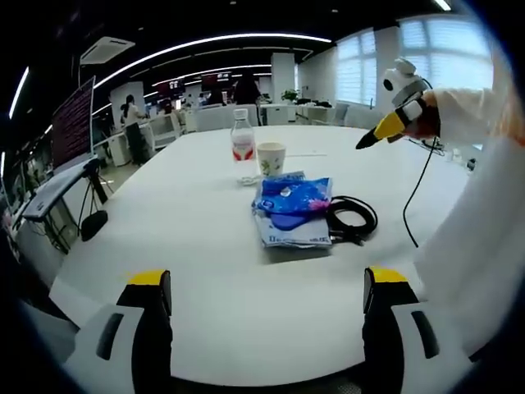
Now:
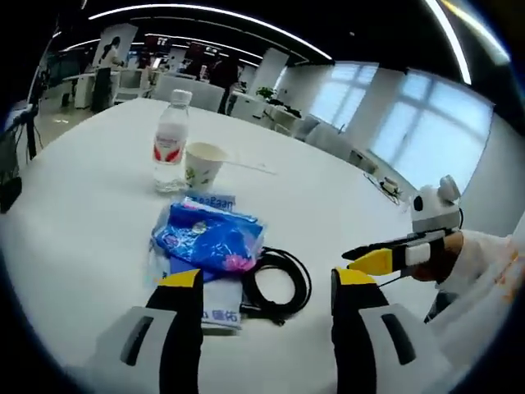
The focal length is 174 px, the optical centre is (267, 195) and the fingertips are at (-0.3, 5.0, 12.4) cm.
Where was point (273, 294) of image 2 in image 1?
[350, 222]
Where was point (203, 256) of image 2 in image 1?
[293, 207]
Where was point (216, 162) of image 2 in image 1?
[282, 151]
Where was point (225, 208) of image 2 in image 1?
[298, 179]
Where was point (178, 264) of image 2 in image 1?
[277, 218]
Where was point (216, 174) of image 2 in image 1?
[283, 161]
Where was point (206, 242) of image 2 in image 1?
[293, 199]
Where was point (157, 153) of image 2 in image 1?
[236, 156]
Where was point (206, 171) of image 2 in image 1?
[276, 159]
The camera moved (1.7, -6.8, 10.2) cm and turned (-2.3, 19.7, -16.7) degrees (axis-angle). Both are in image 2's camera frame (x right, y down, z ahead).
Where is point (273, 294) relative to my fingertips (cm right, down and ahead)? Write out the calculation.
In image 1: (350, 222)
Lens distortion: too large to triangulate
Depth by eye ≈ 21.0 cm
Right of the camera ≈ 0.8 cm
Down from the camera ≈ 13.6 cm
Offset = (right, down, depth) - fingertips = (0.8, 13.6, 21.0) - (-0.3, 5.0, 12.4) = (1.1, 8.6, 8.6) cm
If I closed now, would that point be between the fingertips? no
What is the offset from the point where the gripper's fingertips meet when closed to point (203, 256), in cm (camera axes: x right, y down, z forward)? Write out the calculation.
In image 1: (293, 207)
Lens distortion: too large to triangulate
Depth by eye ≈ 19.2 cm
Right of the camera ≈ -7.9 cm
Down from the camera ≈ 7.5 cm
Offset = (right, down, depth) - fingertips = (-7.9, 7.5, 19.2) - (-0.3, 5.0, 12.4) = (-7.6, 2.5, 6.8) cm
If I closed now, would that point be between the fingertips? no
